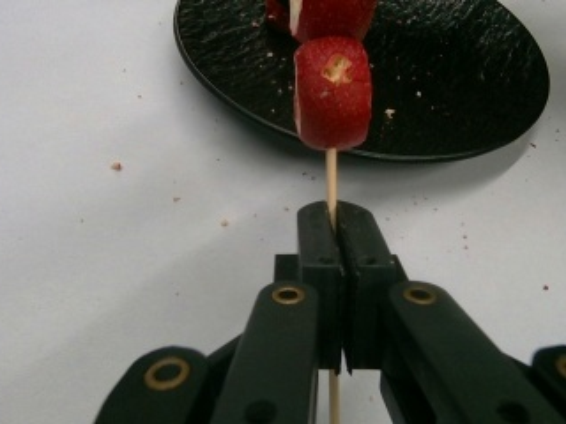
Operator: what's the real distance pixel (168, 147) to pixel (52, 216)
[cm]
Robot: Roughly 5.7 centimeters
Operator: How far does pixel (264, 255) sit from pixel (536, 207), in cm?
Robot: Roughly 13.2 centimeters
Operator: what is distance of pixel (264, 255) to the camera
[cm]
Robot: Roughly 15.2 centimeters
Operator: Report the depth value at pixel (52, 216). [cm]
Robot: Roughly 15.5 centimeters
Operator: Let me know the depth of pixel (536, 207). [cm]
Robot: Roughly 17.9 centimeters
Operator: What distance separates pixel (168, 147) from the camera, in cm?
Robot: Roughly 18.0 centimeters
